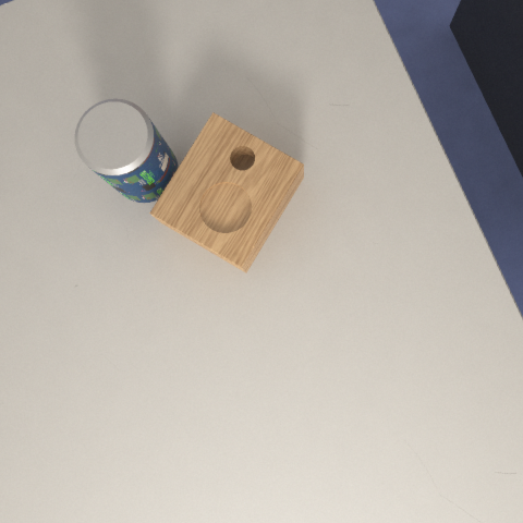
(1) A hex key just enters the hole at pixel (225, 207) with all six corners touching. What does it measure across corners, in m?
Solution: 0.048
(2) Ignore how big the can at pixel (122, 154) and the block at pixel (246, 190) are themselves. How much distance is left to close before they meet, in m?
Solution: 0.008
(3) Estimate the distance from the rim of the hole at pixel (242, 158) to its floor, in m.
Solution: 0.029
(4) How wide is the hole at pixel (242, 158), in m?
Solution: 0.023
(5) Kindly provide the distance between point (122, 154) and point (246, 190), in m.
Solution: 0.120
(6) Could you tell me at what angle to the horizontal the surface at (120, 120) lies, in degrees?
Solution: 0
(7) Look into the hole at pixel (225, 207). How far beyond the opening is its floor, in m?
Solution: 0.005
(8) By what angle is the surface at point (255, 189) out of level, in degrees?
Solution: 0
